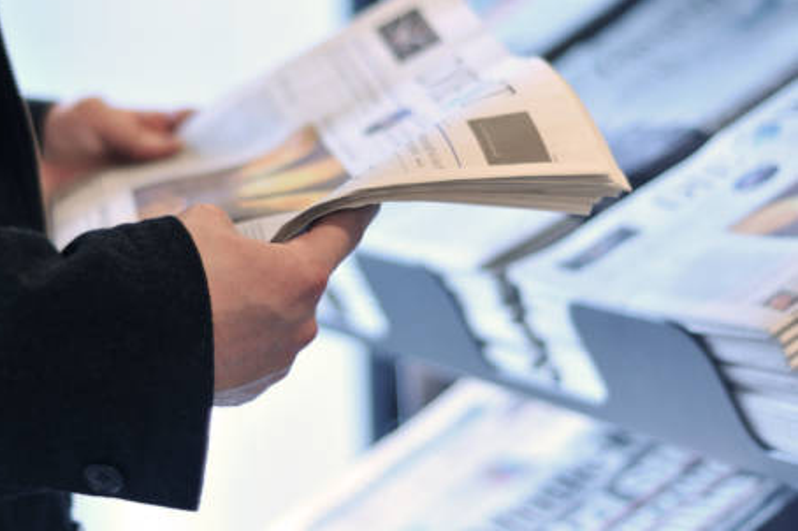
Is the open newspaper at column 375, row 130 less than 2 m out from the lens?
Yes.
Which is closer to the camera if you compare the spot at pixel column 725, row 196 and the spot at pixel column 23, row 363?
The spot at pixel column 23, row 363.
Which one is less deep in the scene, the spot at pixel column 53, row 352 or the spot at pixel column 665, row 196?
The spot at pixel column 53, row 352.
